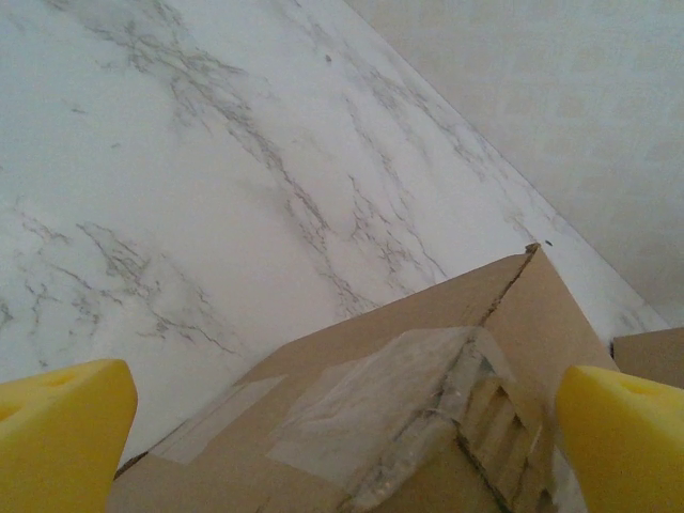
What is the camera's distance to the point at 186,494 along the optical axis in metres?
0.110

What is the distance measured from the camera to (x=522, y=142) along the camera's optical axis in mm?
453

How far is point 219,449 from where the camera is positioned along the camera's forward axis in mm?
128

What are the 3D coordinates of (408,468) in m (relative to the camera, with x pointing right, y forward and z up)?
(0.011, 0.069, -0.035)

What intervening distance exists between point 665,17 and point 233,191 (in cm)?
36.3

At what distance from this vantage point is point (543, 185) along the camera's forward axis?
483 millimetres

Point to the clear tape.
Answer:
[395, 412]

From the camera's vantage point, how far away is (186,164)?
24.8cm

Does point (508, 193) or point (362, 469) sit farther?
point (508, 193)

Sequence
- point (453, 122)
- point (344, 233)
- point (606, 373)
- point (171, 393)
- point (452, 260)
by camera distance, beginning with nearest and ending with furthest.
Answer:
point (606, 373) < point (171, 393) < point (344, 233) < point (452, 260) < point (453, 122)

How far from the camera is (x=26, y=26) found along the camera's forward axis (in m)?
0.222

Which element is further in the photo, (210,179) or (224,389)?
(210,179)

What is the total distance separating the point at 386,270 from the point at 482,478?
23.5 centimetres

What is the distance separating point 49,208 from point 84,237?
20 mm

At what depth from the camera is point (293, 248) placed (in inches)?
10.67

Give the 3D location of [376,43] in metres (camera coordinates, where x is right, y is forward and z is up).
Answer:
(0.036, 0.408, 0.207)

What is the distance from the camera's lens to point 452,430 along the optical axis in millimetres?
76

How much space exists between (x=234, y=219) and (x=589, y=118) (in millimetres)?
363
